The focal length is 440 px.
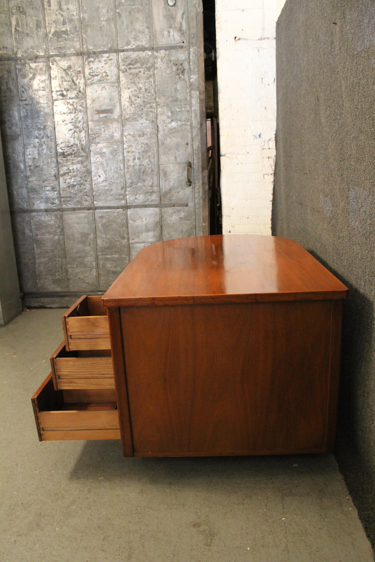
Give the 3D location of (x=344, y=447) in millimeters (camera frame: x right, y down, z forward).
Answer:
(524, 556, 1458)

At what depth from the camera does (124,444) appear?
4.61 feet

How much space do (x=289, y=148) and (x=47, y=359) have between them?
184 centimetres

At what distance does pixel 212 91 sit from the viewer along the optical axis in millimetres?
3805

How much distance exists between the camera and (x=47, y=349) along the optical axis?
266 centimetres

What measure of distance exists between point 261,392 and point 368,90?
0.92 metres

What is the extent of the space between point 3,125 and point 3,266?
106cm

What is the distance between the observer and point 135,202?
3266mm

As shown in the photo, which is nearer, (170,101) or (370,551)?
(370,551)

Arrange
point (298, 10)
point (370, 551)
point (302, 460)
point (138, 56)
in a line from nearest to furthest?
point (370, 551) < point (302, 460) < point (298, 10) < point (138, 56)

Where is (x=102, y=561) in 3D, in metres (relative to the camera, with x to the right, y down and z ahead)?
(-0.22, 0.74, 1.15)

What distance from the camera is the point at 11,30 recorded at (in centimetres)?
311

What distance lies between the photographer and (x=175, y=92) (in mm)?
3068

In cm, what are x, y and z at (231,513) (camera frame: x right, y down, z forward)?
(13, 69, 129)

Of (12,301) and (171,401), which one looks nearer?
(171,401)

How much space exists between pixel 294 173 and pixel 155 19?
1.63 m

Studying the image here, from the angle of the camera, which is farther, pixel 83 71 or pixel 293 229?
pixel 83 71

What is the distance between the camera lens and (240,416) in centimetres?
135

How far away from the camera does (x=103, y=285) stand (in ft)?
11.3

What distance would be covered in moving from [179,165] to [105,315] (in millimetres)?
1913

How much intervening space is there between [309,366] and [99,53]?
9.00 feet

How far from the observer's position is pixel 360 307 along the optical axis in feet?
4.35

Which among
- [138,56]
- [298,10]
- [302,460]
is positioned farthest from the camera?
[138,56]
